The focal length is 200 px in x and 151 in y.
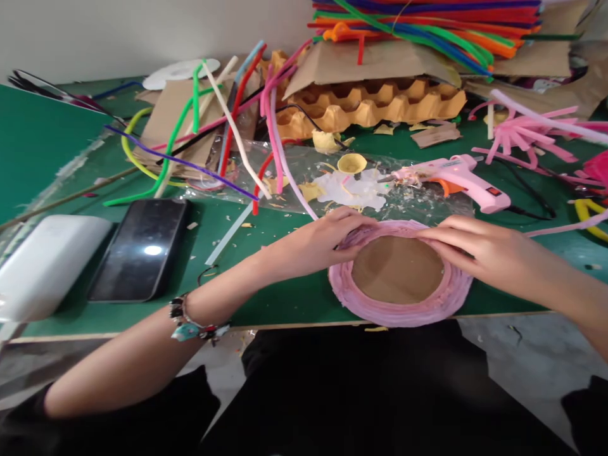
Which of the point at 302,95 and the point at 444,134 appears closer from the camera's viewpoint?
the point at 444,134

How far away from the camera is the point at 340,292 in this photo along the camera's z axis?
0.664ft

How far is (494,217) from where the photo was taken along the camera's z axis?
0.692 ft

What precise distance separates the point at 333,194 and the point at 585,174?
32.9cm

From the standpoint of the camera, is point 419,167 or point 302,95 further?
point 302,95

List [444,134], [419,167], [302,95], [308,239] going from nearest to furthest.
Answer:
[308,239] → [419,167] → [444,134] → [302,95]

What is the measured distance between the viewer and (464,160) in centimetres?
22.3

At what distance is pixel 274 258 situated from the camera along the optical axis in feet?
0.56

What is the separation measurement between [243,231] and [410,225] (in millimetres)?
205

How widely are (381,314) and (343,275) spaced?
0.197 ft

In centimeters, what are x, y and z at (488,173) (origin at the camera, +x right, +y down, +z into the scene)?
(25.0, -9.8, 23.7)

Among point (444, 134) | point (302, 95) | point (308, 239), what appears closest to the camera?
point (308, 239)

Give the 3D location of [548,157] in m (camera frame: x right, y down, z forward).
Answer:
(0.338, -0.129, 0.230)

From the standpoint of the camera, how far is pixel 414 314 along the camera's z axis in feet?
0.59

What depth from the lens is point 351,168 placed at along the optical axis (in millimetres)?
265

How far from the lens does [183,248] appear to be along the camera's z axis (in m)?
0.27

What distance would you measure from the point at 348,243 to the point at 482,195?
0.17 meters

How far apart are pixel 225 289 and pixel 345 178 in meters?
0.21

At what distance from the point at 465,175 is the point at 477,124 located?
0.546ft

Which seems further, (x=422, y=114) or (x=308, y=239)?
(x=422, y=114)

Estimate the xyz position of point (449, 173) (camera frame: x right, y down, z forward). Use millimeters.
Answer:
(177, -87, 220)

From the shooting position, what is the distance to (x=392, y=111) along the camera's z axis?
0.906 ft

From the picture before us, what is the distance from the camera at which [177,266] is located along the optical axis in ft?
0.86
